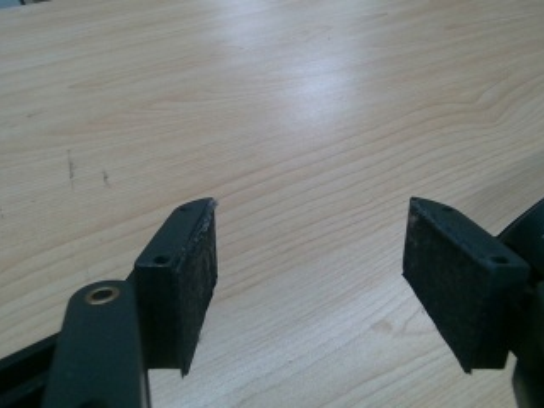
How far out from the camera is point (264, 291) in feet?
0.647

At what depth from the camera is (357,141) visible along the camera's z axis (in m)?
0.270

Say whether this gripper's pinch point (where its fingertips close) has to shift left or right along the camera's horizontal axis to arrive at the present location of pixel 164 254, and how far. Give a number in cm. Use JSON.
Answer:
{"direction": "left", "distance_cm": 3.2}

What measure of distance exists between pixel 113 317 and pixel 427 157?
0.247 meters

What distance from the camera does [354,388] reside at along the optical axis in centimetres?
16.8

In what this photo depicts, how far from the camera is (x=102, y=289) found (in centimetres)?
6.9

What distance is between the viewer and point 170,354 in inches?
2.96

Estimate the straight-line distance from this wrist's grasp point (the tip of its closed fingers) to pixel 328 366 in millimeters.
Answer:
93

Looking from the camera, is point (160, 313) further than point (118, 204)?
No

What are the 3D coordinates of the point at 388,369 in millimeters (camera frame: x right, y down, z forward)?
(55, 78, 173)

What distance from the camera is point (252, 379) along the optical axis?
0.557 ft

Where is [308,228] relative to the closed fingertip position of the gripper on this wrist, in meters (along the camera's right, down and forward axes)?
(0.012, 0.007, 0.109)

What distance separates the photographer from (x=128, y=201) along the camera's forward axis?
0.234m

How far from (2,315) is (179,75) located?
0.223m

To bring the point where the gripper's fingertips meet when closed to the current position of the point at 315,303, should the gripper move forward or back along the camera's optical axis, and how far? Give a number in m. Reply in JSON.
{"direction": "forward", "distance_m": 0.079}

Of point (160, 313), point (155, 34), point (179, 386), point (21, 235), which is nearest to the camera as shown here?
point (160, 313)

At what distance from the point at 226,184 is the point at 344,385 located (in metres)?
0.137

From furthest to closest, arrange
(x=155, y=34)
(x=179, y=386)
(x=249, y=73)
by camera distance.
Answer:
1. (x=155, y=34)
2. (x=249, y=73)
3. (x=179, y=386)

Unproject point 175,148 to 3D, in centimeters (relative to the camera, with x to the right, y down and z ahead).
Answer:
(-6.9, -4.0, 26.4)

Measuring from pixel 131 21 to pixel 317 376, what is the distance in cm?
38.0

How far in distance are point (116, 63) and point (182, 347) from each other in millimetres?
323

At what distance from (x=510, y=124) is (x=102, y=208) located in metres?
0.303

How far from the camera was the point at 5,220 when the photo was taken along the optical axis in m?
0.224

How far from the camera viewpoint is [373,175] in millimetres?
250

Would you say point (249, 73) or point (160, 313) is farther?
point (249, 73)

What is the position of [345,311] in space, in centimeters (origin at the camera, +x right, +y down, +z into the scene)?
(3.8, 5.6, 19.0)

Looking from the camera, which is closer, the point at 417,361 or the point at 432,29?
the point at 417,361
